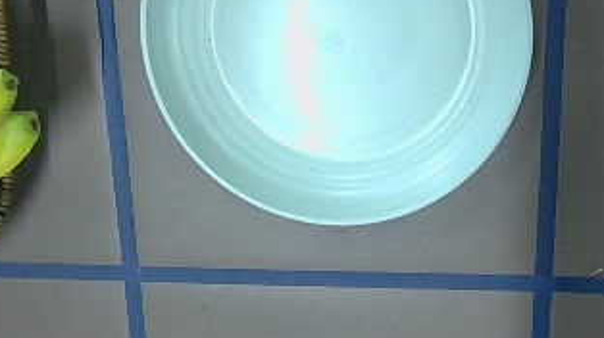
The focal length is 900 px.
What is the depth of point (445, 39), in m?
0.464
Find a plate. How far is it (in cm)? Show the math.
Pixel: (339, 22)
Opposite edges: (141, 26), (531, 26)
Size in the image = 531 - 141 = 390 px
Actual size ≈ 19.8 cm
Depth = focal length · actual size / size in the image = 900 · 19.8 / 390 = 45.7 cm
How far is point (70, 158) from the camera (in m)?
0.511
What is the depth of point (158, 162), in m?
0.506
